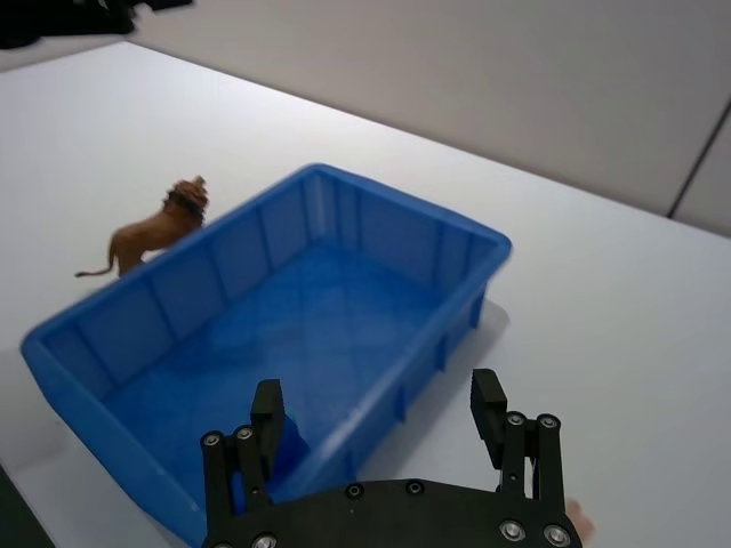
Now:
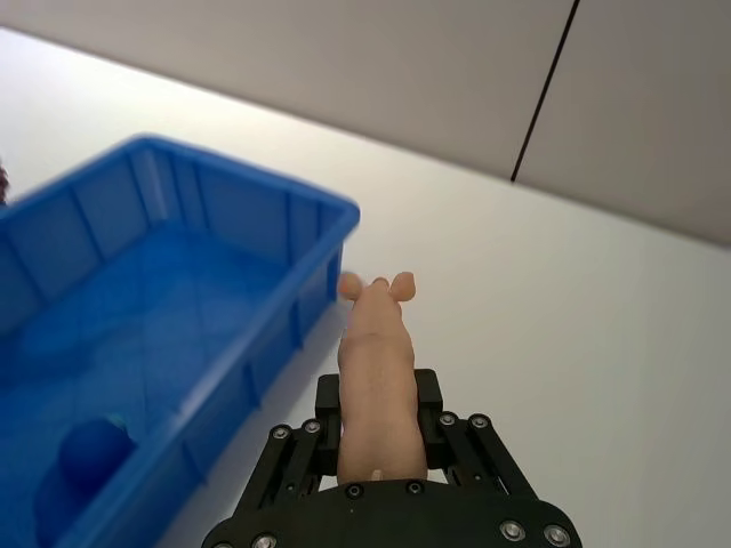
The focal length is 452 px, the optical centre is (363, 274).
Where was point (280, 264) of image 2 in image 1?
[424, 287]
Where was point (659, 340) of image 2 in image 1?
out of view
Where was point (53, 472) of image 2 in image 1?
hidden
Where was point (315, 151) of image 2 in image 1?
[460, 177]
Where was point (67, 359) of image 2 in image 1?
[243, 353]
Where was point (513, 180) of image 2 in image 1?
[670, 218]
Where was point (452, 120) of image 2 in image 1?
[608, 151]
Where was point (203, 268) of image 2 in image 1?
[355, 285]
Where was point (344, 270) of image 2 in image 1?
[487, 298]
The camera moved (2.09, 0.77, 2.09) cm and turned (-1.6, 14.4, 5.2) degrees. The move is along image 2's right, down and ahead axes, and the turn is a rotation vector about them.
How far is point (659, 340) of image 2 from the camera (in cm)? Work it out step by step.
In image 1: out of view, so can't triangulate
Depth by eye ≈ 32.4 cm
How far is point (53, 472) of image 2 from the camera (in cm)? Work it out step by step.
In image 1: hidden, so can't triangulate
Depth by eye ≈ 19.4 cm
